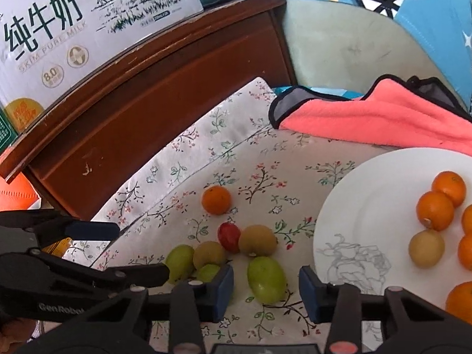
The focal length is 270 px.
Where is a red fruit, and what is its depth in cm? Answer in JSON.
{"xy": [229, 237], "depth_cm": 22.6}
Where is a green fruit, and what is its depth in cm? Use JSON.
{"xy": [266, 278], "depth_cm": 18.2}
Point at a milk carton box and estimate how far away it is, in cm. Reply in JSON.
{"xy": [71, 22], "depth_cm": 20.7}
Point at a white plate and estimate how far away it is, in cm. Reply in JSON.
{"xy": [369, 197], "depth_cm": 21.9}
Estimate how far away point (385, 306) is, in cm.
7.9
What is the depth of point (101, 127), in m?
0.282
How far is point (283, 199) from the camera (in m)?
0.256
